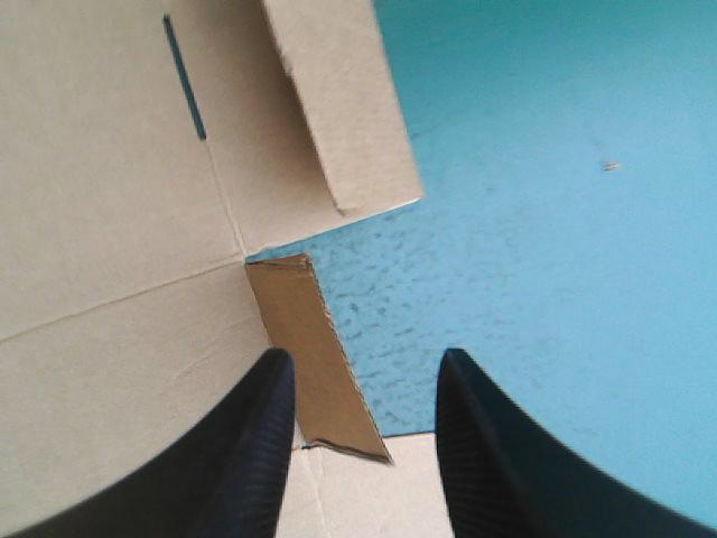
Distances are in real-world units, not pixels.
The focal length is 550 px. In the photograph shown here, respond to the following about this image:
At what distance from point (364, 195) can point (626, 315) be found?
7.19 inches

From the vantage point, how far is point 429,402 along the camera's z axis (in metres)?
0.299

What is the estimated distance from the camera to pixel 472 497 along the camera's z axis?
0.301 ft

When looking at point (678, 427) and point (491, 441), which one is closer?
point (491, 441)

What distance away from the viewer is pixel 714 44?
366 mm

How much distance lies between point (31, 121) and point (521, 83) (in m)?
0.249

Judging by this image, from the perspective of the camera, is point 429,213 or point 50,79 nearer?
point 50,79

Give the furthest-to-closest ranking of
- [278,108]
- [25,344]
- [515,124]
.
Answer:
[515,124], [278,108], [25,344]

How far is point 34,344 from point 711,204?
39.4cm

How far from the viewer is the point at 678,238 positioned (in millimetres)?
352

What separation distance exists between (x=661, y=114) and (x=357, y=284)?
0.225 meters

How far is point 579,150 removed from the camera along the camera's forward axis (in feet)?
1.081

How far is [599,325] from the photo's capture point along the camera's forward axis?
33.3cm

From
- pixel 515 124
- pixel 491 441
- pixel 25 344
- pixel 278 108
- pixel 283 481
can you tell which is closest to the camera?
pixel 491 441

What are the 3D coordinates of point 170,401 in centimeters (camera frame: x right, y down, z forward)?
(-8.7, 7.4, 25.9)

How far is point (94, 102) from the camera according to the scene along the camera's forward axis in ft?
0.814

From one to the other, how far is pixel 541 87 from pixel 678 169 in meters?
0.111

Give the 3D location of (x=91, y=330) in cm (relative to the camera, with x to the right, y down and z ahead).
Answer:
(-11.9, 3.9, 24.9)

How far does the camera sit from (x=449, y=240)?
0.994ft

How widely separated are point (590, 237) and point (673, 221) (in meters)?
0.064

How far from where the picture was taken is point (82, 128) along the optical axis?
0.247 m

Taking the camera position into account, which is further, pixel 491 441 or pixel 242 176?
pixel 242 176

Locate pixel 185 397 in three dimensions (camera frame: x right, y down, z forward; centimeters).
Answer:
(-8.0, 7.2, 26.1)
